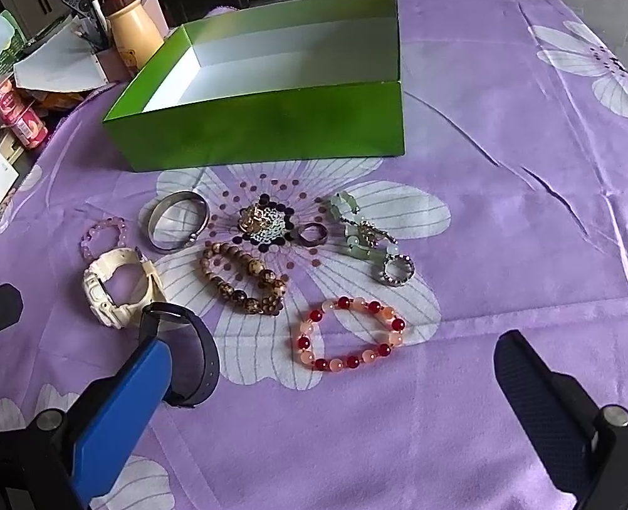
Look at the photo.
Question: Next: the spot at pixel (326, 34) or the spot at pixel (170, 460), which is closer to the camera?
Answer: the spot at pixel (170, 460)

Question: Quick one: depth of the spot at pixel (234, 5)?
Answer: 1.553 m

Question: Tell which is farther away: the spot at pixel (104, 243) or the spot at pixel (490, 239).
Answer: the spot at pixel (104, 243)

Question: Does the spot at pixel (507, 268) lie beyond 0.4 m of the camera?
Answer: no

Question: How far are the spot at pixel (326, 34) and the spot at pixel (385, 65) from each other?
Answer: 0.091 m

Question: Estimate depth: the spot at pixel (385, 65).
Answer: 0.385 m

Question: I'd like to know the distance between the spot at pixel (104, 243) and the spot at pixel (490, 239).
Answer: 0.333 m

